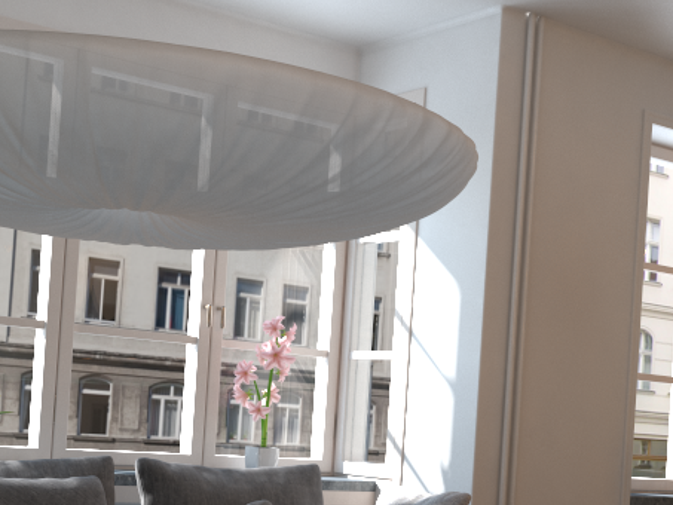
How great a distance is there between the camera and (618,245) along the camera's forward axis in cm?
581

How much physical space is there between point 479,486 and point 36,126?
3383 millimetres

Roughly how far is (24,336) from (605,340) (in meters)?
49.9

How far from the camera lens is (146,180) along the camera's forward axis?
2405 millimetres

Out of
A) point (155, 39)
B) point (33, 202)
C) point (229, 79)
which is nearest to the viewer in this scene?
point (229, 79)

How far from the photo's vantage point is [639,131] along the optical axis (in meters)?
5.93

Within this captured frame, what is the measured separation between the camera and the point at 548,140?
5.59 metres

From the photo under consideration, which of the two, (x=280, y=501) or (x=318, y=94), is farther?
(x=280, y=501)

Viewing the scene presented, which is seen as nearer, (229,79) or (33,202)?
(229,79)

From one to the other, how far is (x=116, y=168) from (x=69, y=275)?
300 centimetres

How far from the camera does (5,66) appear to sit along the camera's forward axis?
2159 mm

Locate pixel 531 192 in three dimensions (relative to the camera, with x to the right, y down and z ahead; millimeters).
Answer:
(803, -245, 5459)

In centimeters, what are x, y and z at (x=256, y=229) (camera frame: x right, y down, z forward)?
(-17, -5, 276)

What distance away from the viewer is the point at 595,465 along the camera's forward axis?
5.64m

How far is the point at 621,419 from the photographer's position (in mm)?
5761

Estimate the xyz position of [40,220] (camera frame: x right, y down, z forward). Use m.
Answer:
(-0.64, -0.07, 2.87)

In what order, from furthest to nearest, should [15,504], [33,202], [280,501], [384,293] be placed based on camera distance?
[384,293]
[280,501]
[15,504]
[33,202]

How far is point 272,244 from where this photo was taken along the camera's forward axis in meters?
2.99

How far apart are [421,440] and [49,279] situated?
1.66m

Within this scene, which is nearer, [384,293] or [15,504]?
[15,504]

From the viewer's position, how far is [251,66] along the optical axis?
2.20 m

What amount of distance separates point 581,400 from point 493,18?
1.64 meters

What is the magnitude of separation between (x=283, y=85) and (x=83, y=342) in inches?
2077
